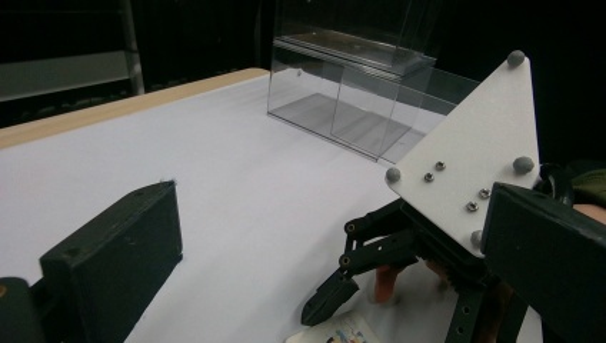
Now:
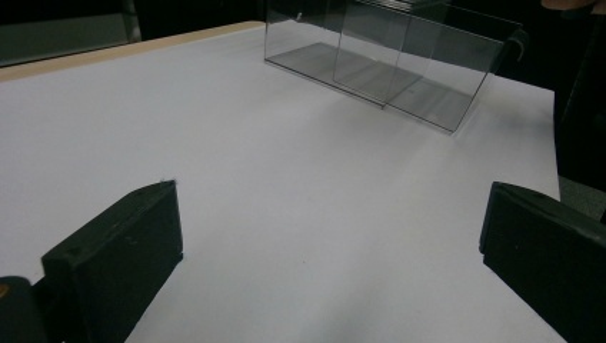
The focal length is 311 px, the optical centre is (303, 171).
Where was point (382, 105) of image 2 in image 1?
[375, 158]
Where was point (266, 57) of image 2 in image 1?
[269, 110]
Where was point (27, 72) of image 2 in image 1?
[50, 127]
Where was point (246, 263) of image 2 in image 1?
[262, 317]
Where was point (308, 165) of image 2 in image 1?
[311, 218]
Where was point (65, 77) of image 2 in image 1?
[86, 135]
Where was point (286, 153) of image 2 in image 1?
[291, 207]
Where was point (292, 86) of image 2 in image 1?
[293, 137]
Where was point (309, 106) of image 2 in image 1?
[309, 158]
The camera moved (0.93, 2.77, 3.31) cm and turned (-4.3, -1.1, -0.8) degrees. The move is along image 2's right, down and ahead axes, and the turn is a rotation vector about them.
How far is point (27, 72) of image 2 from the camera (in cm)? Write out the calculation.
Match in image 1: (50, 127)
Lens distortion: small
With the camera's turn undone = (50, 127) rotated by (4.3, 1.1, 0.8) degrees = (57, 100)
Parallax in x = 57 - 27 = 30 px
Pixels from centre = 57 - 303 = -246 px
Depth = (focal length * move right - pixels from centre * move ahead) / parallax = (311 * 0.93 - (-246) * 3.31) / 30 = (289.23 - (-814.26)) / 30 = 1103.49 / 30 = 36.8 cm
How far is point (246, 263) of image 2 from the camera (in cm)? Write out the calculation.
Match in image 1: (262, 317)
Lens distortion: small
With the camera's turn undone = (262, 317) rotated by (4.3, 1.1, 0.8) degrees = (267, 289)
Parallax in y = 289 - 263 = 26 px
Pixels from centre = 289 - 171 = 118 px
Depth = (focal length * move down - pixels from centre * move ahead) / parallax = (311 * 2.77 - 118 * 3.31) / 26 = (861.47 - 390.58) / 26 = 470.89 / 26 = 18.1 cm
